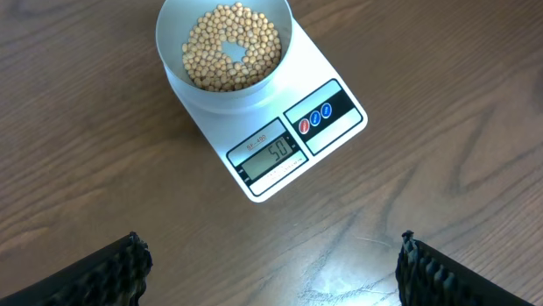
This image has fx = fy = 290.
Query: How far do you reckon the scale @ (x=330, y=140) is from pixel (x=424, y=166), in m?
Result: 0.108
Query: In this picture, how far from the camera is the bowl @ (x=222, y=82), in m?
Result: 0.268
Query: Determine the distance from pixel (x=252, y=166) to the bowl @ (x=222, y=82). I need it in m.
Result: 0.087
Query: How far is pixel (x=86, y=34) away from pixel (x=242, y=244), in m?
Result: 0.306
Query: Is the scale @ (x=330, y=140) less than 0.47 meters out from the lens? (Y/N)
Result: Y
Query: Compared to pixel (x=252, y=166), how much farther from the lens is pixel (x=86, y=34), in m?
Result: 0.048
